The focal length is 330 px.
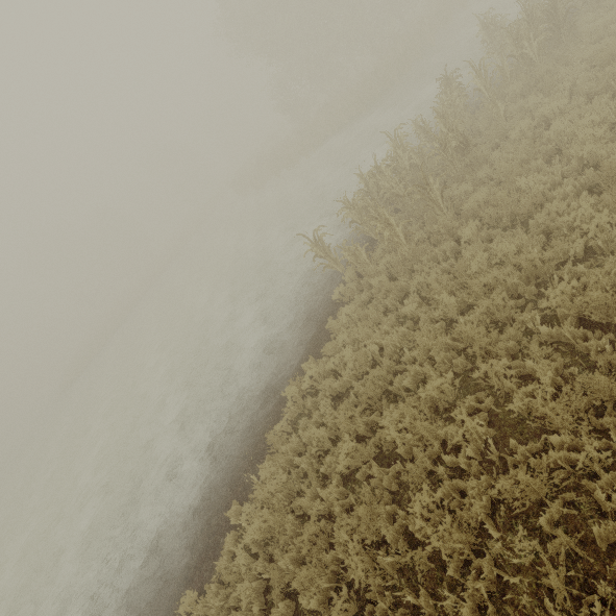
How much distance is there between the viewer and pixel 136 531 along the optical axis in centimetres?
1043

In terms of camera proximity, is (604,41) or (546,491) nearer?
(546,491)

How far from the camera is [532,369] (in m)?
5.06

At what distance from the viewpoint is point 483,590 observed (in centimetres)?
384

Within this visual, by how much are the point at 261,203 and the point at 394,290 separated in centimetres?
2353

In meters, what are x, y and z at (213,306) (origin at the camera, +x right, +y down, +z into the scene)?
(-5.67, -0.08, 19.93)

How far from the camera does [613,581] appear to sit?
11.3 feet

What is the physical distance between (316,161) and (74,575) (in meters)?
25.6

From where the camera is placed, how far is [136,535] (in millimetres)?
10277

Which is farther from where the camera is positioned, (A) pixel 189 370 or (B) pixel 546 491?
(A) pixel 189 370

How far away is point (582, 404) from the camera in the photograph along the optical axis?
4316mm

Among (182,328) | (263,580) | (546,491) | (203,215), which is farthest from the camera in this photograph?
(203,215)

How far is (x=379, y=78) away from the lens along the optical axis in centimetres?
2346

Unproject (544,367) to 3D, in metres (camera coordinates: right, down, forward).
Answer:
(3.34, 0.84, 4.71)

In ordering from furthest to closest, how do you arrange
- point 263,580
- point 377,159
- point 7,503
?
1. point 7,503
2. point 377,159
3. point 263,580

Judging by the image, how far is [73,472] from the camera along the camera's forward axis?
1893 cm

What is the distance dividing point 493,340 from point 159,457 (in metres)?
12.1

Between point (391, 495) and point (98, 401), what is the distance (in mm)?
26818

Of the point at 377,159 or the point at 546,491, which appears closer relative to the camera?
the point at 546,491

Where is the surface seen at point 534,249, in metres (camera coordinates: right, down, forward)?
(4.31, -1.12, 6.33)

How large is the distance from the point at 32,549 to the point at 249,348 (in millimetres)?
14754

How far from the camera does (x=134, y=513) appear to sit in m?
11.2
